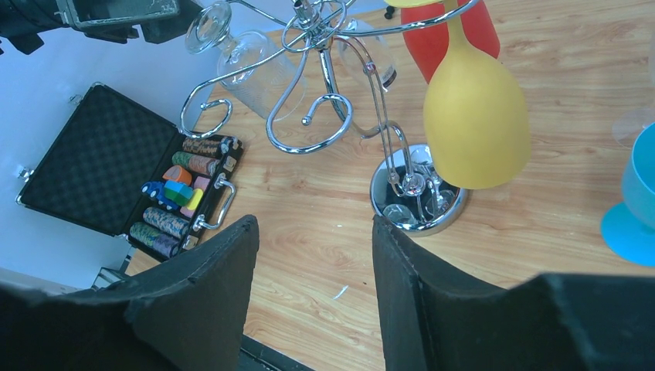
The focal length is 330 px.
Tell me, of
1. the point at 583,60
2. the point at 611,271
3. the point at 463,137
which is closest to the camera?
the point at 463,137

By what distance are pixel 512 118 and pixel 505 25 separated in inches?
16.54

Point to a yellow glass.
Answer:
(474, 116)

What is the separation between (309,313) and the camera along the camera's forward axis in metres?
0.505

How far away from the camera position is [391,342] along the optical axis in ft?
0.325

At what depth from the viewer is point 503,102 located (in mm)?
230

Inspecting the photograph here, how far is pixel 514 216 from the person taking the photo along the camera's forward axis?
42.4 centimetres

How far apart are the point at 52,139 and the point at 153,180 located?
21.4 centimetres

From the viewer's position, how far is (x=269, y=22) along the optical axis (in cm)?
88.1

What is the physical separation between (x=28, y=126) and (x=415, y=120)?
767 millimetres

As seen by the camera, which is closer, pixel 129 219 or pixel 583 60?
pixel 583 60

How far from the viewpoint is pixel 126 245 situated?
85.7 cm

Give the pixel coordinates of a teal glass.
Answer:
(637,209)

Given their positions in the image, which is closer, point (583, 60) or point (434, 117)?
point (434, 117)

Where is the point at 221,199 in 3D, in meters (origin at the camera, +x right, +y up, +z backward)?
(-0.220, -0.033, -0.708)

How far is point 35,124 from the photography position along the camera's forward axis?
2.223 feet

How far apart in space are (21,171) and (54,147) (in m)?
0.078

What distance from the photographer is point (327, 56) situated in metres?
0.261

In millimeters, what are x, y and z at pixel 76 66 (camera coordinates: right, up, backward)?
(-546, 259, -723)
